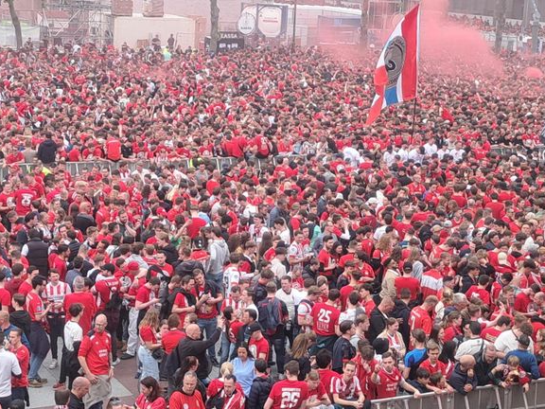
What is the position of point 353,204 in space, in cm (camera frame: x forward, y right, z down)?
(1937, 138, 1)

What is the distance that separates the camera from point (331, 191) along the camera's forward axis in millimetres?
19563

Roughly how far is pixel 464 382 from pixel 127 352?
507 centimetres

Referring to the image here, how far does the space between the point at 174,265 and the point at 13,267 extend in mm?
2536

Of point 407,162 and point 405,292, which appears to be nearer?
point 405,292

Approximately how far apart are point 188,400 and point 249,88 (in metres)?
28.4

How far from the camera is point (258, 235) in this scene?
17.3 meters

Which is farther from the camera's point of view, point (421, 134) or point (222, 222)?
point (421, 134)

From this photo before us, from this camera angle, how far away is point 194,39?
5736 centimetres

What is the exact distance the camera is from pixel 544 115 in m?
34.5

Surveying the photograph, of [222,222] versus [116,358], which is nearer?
[116,358]

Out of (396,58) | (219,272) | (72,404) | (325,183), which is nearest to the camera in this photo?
(72,404)

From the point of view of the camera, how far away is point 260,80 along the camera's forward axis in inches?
1575

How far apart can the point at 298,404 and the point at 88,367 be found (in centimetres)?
239

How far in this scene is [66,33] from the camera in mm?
62577

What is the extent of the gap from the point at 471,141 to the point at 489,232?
35.3ft

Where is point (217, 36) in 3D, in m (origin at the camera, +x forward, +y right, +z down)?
(51.67, -2.53, -7.68)

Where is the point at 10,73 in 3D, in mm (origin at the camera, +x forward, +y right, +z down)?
(37201, -8650, -4334)

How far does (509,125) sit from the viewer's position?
101 feet

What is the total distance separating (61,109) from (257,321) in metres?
18.6

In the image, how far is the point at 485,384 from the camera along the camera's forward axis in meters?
11.6

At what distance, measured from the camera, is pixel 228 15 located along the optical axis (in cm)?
7270

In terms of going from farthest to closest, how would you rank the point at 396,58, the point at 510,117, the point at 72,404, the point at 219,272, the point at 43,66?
the point at 43,66 > the point at 510,117 > the point at 396,58 > the point at 219,272 > the point at 72,404
